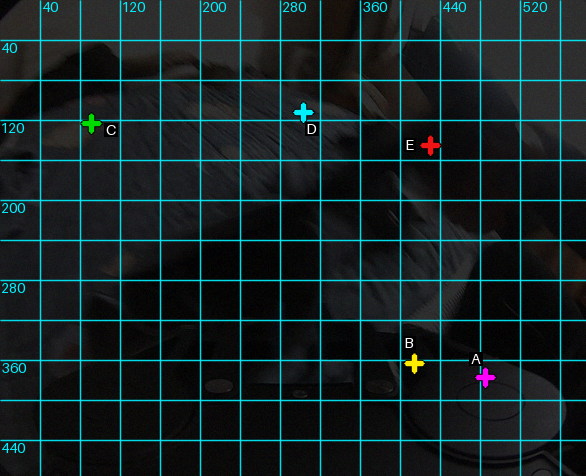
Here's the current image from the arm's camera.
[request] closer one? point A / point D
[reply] Point A
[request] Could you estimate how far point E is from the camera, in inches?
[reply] Roughly 5.7 inches
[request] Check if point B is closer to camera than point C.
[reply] Yes
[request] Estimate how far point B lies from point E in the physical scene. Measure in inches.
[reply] Roughly 5.0 inches
